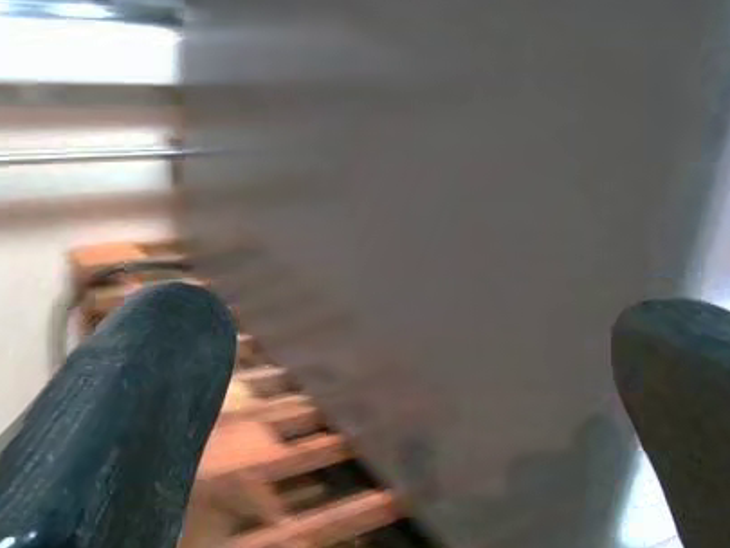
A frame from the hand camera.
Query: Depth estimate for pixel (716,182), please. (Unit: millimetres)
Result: 217 mm
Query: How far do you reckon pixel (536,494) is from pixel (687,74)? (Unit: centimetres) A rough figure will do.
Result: 17 cm
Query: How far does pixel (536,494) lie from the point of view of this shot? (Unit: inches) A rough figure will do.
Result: 12 in
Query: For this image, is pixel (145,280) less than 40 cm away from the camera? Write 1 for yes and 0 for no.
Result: 0
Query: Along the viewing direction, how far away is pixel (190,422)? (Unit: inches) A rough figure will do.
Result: 3 in
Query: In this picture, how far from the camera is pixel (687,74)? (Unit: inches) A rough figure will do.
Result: 8 in
